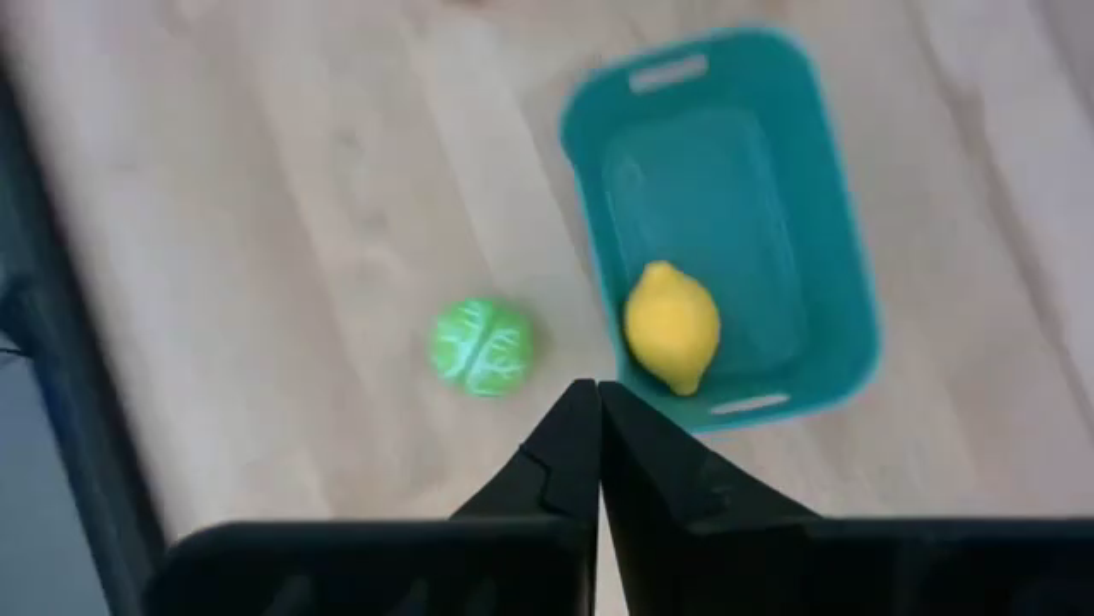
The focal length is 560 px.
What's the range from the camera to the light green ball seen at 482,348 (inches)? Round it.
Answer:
~10 inches
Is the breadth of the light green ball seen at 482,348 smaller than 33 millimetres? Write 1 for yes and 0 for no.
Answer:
0
